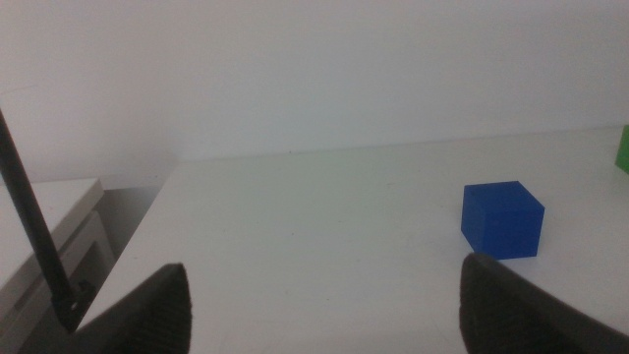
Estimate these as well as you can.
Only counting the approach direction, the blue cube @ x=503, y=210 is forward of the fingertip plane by 237 millimeters.
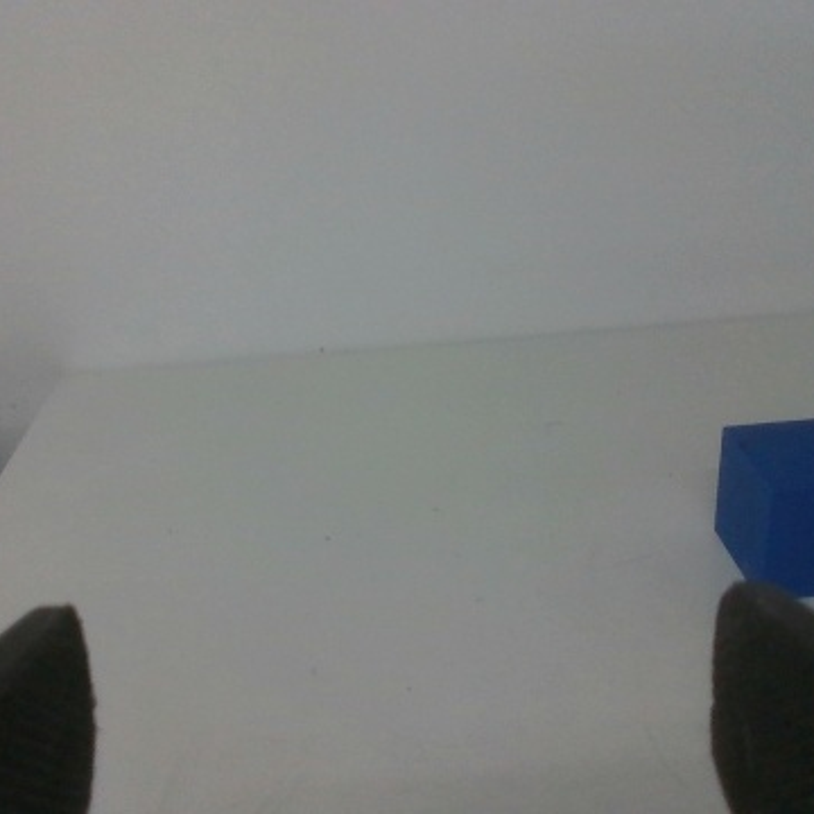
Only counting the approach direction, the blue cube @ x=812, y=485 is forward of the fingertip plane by 236 millimeters.
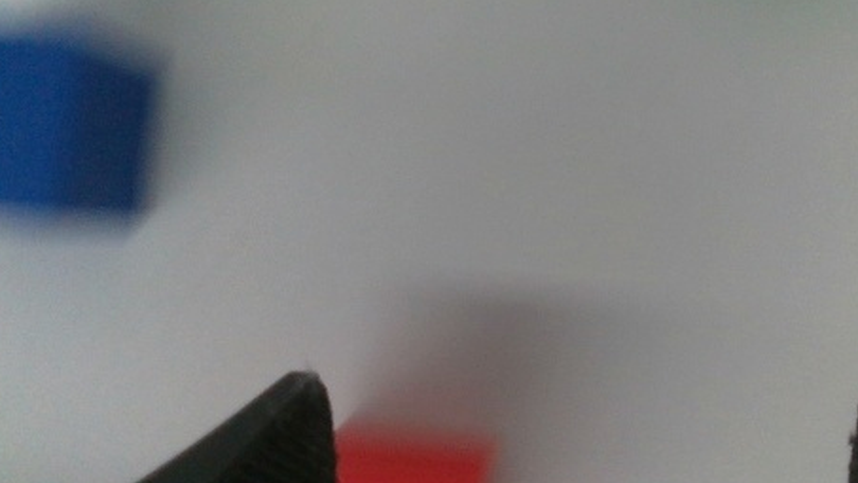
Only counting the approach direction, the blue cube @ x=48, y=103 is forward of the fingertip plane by 123 millimeters.
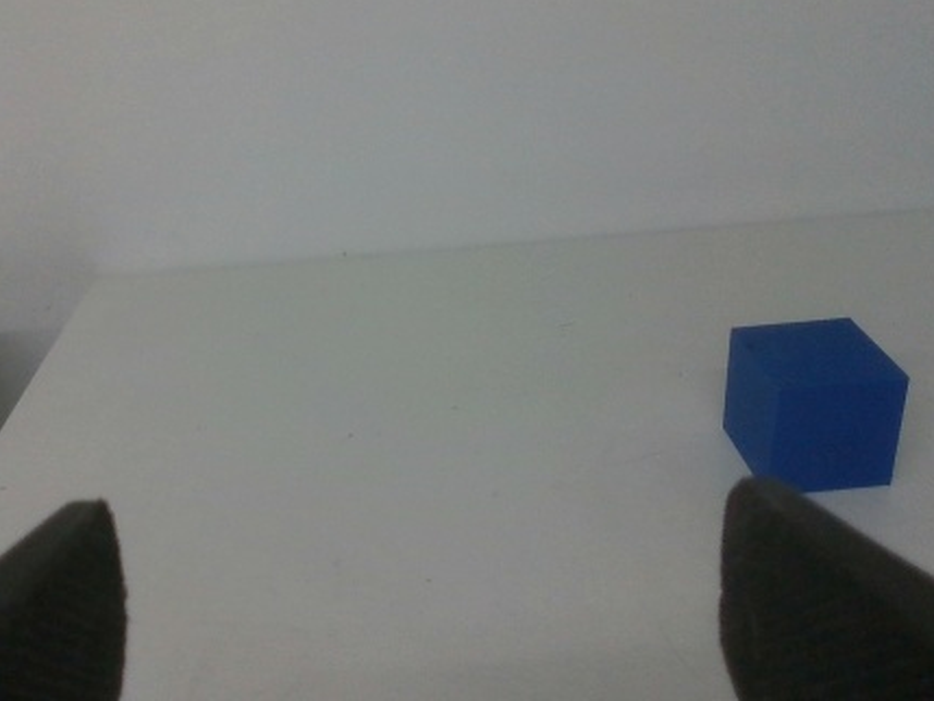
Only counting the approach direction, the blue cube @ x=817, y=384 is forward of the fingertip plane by 236 millimeters.
